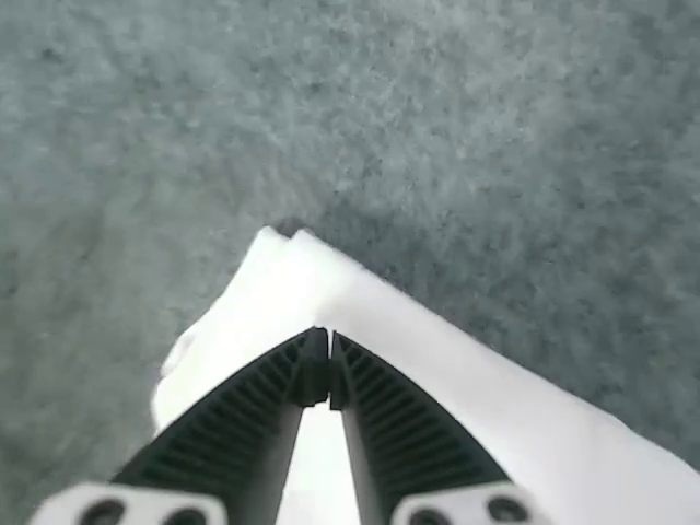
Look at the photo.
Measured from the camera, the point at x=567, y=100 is 6 in away.
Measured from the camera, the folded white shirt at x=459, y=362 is 6 in away.
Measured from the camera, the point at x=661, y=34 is 6 in away.
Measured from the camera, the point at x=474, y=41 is 6 in away.
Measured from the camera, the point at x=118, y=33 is 6 in away.
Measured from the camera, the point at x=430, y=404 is 4 in away.
